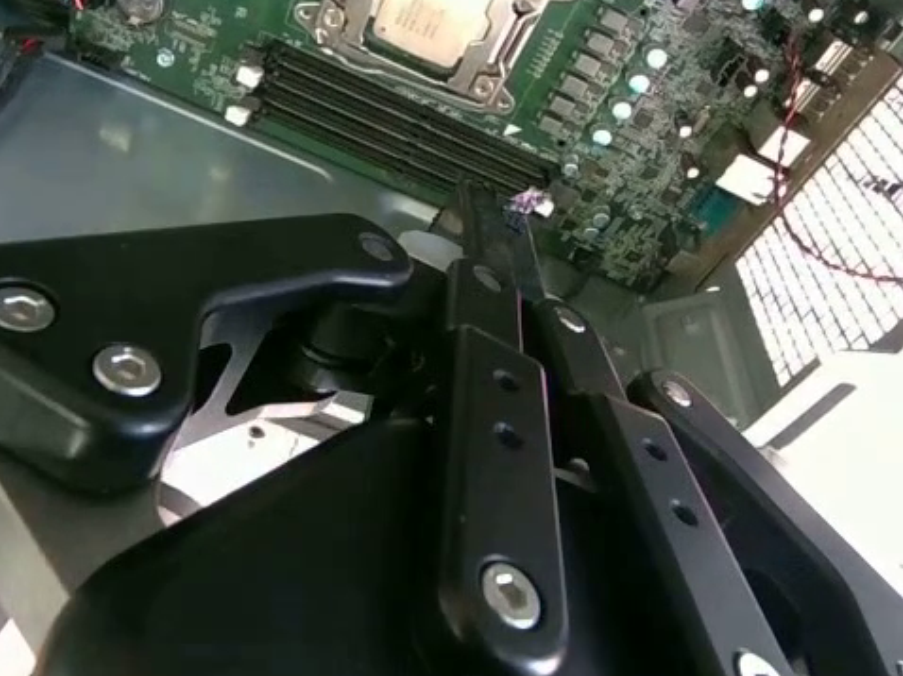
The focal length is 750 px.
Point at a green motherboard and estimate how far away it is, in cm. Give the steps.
Pixel: (556, 12)
Edge pixels: (108, 58), (788, 58)
Size in the image = 788 - 108 = 680 px
Real size: about 29.5 cm
Depth = focal length * real size / size in the image = 750 * 29.5 / 680 = 32.5 cm
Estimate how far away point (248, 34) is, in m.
0.326
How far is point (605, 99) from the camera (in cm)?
32.6
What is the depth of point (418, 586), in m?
0.066
